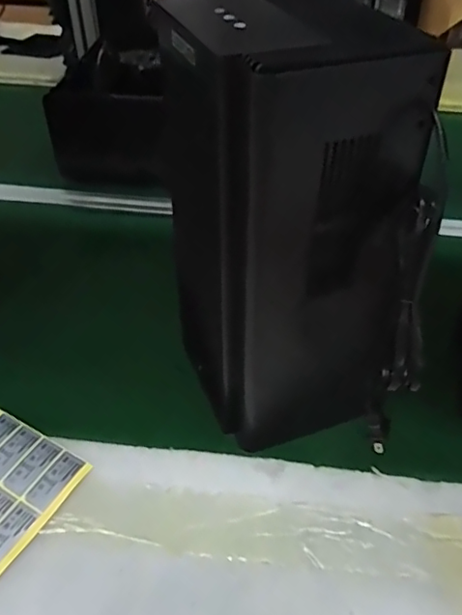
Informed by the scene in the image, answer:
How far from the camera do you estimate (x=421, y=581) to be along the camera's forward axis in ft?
1.408

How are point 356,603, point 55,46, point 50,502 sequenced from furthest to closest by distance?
point 55,46, point 50,502, point 356,603

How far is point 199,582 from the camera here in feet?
1.414

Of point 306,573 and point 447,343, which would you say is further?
point 447,343

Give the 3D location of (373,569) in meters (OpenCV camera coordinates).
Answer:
(0.113, 0.207, 0.435)

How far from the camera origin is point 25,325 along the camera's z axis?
73.3cm

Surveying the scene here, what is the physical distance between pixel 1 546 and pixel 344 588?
27.4 centimetres

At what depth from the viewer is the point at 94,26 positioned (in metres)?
1.133

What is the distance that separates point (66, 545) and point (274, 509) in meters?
0.173

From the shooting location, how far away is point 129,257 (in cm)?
86.1

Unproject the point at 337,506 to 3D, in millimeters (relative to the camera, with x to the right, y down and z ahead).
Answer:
(91, 170, 471)

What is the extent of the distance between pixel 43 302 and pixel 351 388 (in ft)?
1.445

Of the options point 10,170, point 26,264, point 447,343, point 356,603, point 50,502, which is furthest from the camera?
point 10,170

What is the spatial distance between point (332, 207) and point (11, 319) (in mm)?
489

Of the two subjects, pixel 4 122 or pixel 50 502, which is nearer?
pixel 50 502

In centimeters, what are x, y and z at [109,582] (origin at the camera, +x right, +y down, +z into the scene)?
(-9.3, 21.2, 42.9)

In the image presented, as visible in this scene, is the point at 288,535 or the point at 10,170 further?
the point at 10,170

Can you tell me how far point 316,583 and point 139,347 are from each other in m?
0.516

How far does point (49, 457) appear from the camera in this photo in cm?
50.5

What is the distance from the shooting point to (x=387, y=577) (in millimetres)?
430

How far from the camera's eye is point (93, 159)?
89.4cm

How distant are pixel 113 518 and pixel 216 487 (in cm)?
9.0

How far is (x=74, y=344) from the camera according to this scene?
2.624 feet
